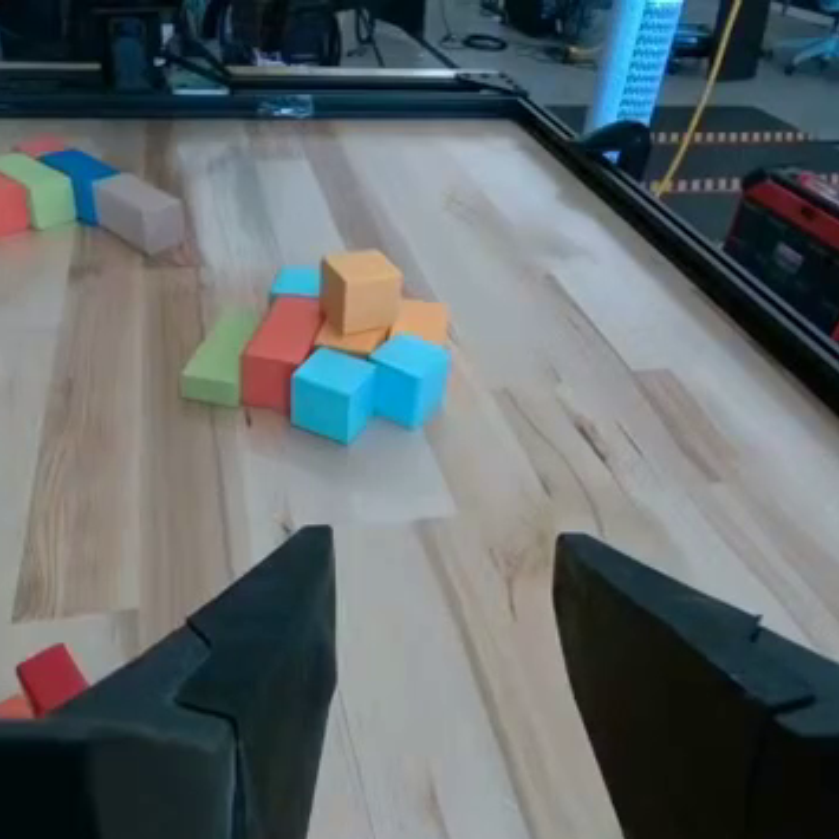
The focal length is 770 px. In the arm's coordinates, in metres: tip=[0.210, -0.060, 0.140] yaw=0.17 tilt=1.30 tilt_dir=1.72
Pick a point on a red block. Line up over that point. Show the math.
Red block: at (53, 677)
Spot straight below the gripper: below the image
Offset right in the image ≈ -0.095 m
Offset up in the image ≈ 0.058 m
Image right, in the arm's axes = (cos(yaw), sin(yaw)) = (cos(0.17), sin(0.17)) = (0.986, 0.169)
Image up, in the arm's axes = (-sin(yaw), cos(yaw)) = (-0.169, 0.986)
Move = offset right × image right + offset up × image up = -0.095 × (0.986, 0.169) + 0.058 × (-0.169, 0.986) = (-0.103, 0.041) m
Target = tip + move = (0.210, -0.060) + (-0.103, 0.041) = (0.107, -0.019) m
Length of the move = √((-0.103)² + 0.041²) = 0.111 m
Lined up before moving (within 0.02 m)? 0.111 ≥ 0.02, so no
